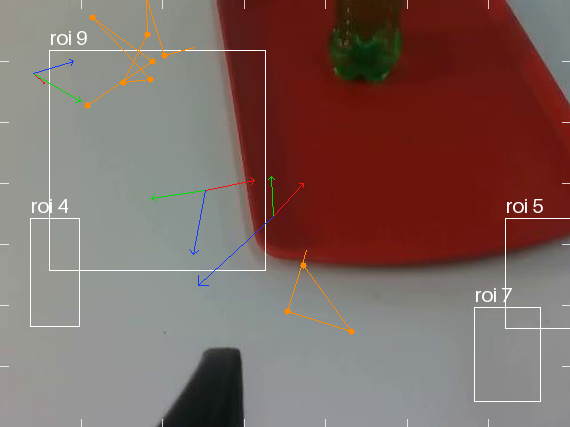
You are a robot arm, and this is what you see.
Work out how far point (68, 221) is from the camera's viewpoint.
499 millimeters
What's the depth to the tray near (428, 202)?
506 millimeters
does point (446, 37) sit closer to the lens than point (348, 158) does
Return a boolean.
False
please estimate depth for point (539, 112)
563 millimeters
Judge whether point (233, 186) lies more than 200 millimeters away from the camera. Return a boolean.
True
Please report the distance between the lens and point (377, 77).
585 millimeters
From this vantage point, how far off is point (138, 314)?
451 millimeters
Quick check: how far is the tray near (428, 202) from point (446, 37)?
193 millimeters
